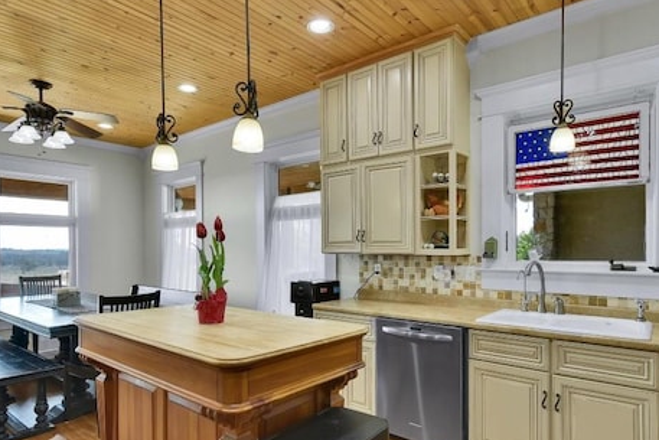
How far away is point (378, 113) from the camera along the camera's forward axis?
3.35 metres

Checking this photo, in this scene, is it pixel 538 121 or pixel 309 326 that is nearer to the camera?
pixel 309 326

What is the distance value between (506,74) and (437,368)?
2.09 m

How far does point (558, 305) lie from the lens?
269 cm

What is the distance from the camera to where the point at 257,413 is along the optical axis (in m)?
1.53

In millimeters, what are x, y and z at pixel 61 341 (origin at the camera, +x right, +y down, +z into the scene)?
(-2309, 1052, 3609)

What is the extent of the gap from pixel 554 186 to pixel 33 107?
3975 millimetres

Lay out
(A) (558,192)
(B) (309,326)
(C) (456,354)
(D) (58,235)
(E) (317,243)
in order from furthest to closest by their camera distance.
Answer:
(D) (58,235) → (E) (317,243) → (A) (558,192) → (C) (456,354) → (B) (309,326)

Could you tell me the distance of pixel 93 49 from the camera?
3324 millimetres

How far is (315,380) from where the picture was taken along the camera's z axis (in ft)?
5.51

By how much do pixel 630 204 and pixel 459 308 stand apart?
1.27 m

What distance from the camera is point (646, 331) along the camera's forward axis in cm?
219

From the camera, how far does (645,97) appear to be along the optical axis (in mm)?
2605

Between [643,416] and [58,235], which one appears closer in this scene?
[643,416]

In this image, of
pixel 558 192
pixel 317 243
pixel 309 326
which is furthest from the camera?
pixel 317 243

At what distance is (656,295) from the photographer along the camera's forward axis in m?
2.42

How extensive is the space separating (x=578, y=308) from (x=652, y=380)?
753mm

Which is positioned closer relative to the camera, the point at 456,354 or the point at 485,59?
the point at 456,354

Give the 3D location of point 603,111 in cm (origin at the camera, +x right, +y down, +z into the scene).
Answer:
(173, -67, 274)

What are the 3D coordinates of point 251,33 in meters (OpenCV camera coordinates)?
(-0.54, -1.28, 3.07)

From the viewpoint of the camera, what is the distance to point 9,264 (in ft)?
17.0

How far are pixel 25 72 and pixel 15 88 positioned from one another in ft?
1.73

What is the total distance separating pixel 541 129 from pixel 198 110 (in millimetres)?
3488
